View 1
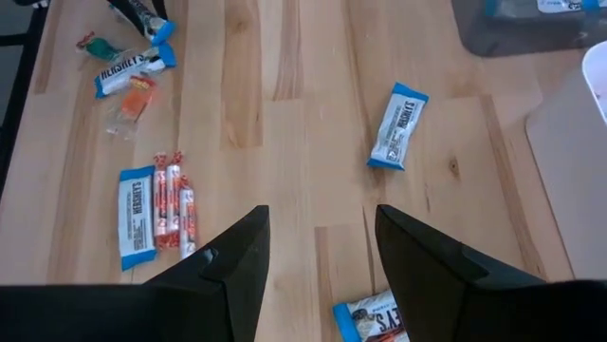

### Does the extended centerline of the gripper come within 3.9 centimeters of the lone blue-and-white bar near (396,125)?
no

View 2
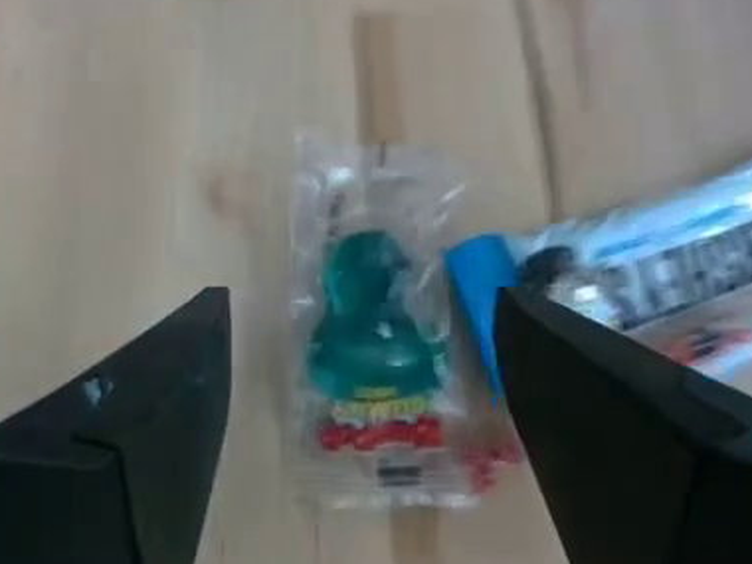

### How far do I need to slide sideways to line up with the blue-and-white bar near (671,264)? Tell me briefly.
I'd say 6.5 centimeters to the right.

